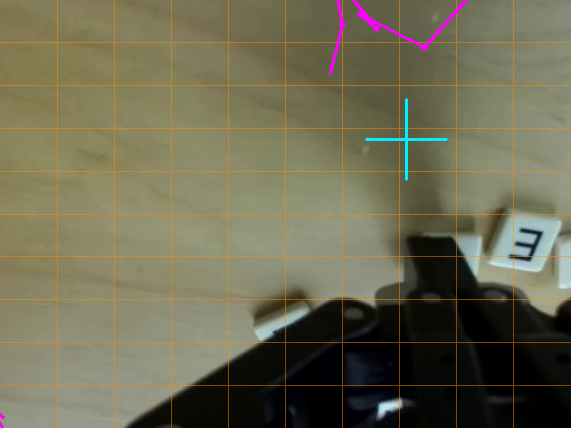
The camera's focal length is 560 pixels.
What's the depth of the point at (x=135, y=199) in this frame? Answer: It's roughly 0.161 metres from the lens.
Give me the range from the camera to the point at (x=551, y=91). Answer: The camera is 0.151 metres from the point at (x=551, y=91).
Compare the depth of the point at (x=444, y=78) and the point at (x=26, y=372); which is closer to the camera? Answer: The nearer one is the point at (x=444, y=78).
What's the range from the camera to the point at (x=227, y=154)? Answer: The point at (x=227, y=154) sits about 0.156 metres away.
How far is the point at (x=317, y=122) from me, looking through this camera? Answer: Roughly 0.152 metres.
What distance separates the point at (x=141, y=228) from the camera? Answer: 0.166 metres or so.
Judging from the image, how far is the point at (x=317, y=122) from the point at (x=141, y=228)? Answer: The distance is about 0.060 metres.
